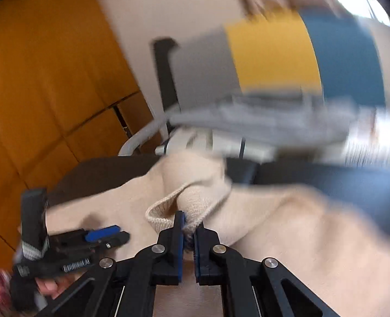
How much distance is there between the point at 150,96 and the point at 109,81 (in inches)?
15.34

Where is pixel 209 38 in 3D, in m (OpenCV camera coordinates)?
(0.081, -0.603, 0.692)

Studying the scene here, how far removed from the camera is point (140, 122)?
4.362 ft

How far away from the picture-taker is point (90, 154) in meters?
0.975

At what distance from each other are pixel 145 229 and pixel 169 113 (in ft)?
2.474

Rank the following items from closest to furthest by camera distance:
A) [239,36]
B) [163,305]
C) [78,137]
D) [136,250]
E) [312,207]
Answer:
[163,305], [312,207], [136,250], [239,36], [78,137]

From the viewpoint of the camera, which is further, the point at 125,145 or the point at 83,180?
the point at 125,145

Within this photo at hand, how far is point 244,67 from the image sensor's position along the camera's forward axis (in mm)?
665

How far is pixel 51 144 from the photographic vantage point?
0.745 meters

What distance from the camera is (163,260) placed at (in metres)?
0.073

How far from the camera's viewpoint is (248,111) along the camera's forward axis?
59.4 cm

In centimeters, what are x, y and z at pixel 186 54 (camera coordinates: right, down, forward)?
(-3.8, -56.6, 79.5)

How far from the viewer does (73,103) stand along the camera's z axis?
0.861m

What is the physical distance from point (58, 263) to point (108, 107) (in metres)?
1.201

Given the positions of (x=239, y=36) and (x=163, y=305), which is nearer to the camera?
(x=163, y=305)

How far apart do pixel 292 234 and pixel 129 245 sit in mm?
213

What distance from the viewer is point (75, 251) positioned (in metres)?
0.145
